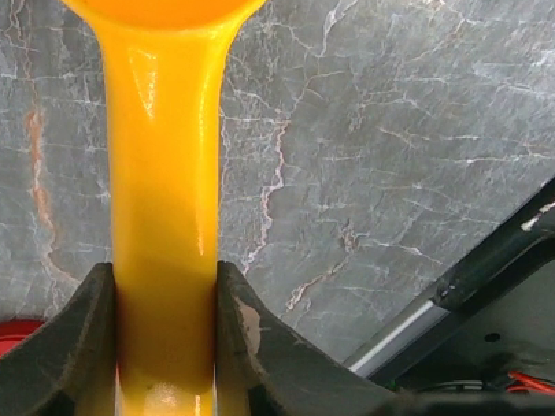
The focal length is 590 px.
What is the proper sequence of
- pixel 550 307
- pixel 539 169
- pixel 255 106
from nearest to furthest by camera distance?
pixel 255 106 → pixel 539 169 → pixel 550 307

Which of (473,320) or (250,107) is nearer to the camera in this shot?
(250,107)

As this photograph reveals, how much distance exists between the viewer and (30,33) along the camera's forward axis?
167 millimetres

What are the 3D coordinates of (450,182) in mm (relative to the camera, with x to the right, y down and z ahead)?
(57, -9, 215)

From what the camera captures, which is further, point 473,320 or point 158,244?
point 473,320

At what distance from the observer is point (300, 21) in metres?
0.172

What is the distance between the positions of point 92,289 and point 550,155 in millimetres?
159

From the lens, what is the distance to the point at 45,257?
0.756 ft

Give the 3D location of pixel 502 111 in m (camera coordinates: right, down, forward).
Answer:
(0.068, -0.030, 0.197)

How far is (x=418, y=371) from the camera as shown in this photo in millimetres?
272

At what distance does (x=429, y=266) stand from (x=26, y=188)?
0.157 m

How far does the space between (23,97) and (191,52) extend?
0.095 metres

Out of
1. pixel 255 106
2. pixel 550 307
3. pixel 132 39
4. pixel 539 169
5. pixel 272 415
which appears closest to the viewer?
pixel 272 415

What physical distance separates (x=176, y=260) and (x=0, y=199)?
4.74 inches

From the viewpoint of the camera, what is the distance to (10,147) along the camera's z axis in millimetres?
194

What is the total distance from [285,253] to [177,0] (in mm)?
137

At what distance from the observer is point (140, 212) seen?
119 millimetres

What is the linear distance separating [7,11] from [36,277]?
118 mm

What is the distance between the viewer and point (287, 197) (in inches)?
8.51

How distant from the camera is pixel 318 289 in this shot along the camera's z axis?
25.0 centimetres

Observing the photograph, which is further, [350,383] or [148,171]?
[148,171]

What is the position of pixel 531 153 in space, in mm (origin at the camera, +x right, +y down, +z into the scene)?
(81, -18, 209)

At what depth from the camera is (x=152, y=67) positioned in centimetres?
11.2
